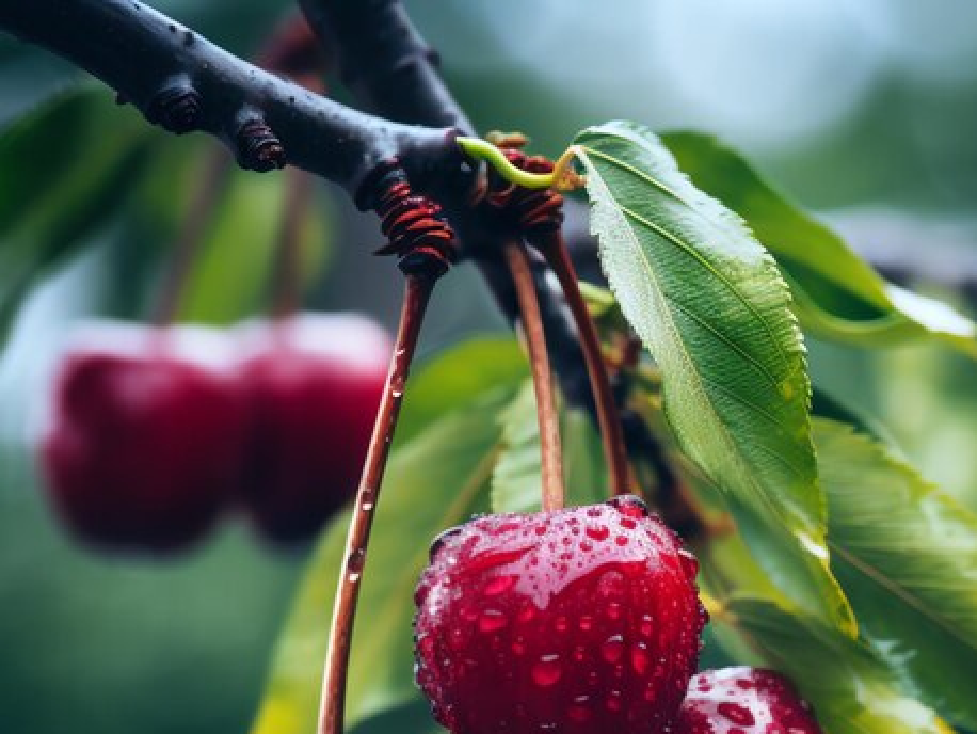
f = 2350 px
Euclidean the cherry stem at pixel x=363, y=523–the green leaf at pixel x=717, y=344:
3.2 centimeters
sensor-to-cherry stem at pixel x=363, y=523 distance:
18.8 centimeters
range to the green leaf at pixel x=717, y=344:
18.3 centimeters
